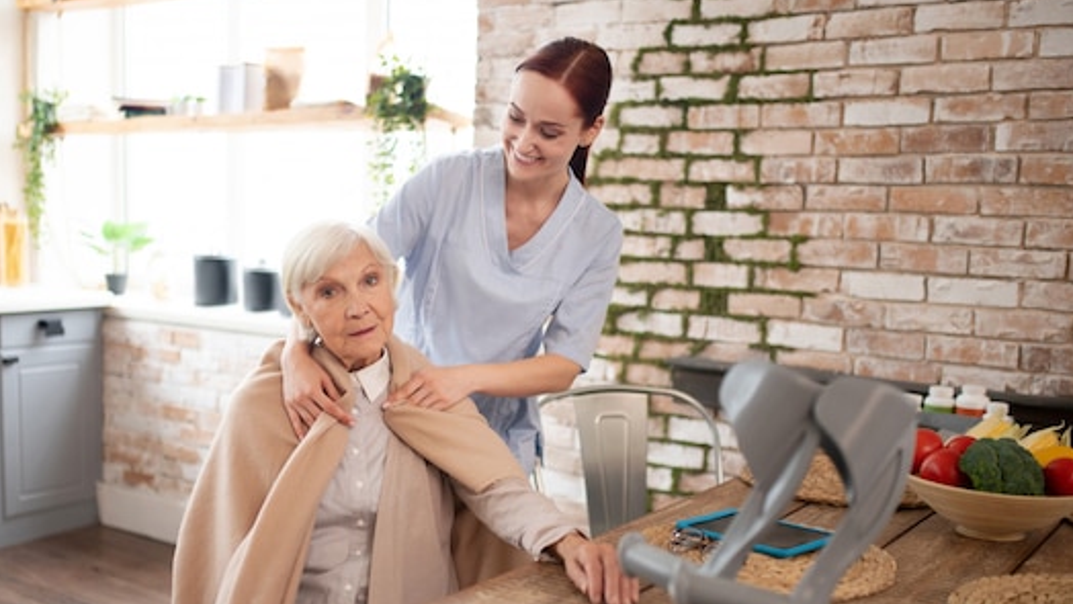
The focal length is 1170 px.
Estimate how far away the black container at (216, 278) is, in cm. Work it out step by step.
Edges: (214, 255), (214, 306)
True size ≈ 19.2 cm
Size in pixels = 306 − 255 = 51 px
Depth = focal length × true size / size in pixels = 1170 × 19.2 / 51 = 440.5 cm
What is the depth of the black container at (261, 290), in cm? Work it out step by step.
Edges: (261, 267), (261, 312)
True size ≈ 15.9 cm
Size in pixels = 312 − 267 = 45 px
Depth = focal length × true size / size in pixels = 1170 × 15.9 / 45 = 413.4 cm
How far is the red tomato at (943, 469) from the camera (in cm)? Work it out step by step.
Edges: (916, 473), (962, 473)
True size ≈ 7.1 cm
Size in pixels = 962 − 916 = 46 px
Depth = focal length × true size / size in pixels = 1170 × 7.1 / 46 = 180.6 cm
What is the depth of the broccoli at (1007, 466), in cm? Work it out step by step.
Edges: (959, 467), (1043, 469)
True size ≈ 12.5 cm
Size in pixels = √((1043 − 959)² + (469 − 467)²) = 84 px
Depth = focal length × true size / size in pixels = 1170 × 12.5 / 84 = 174.1 cm
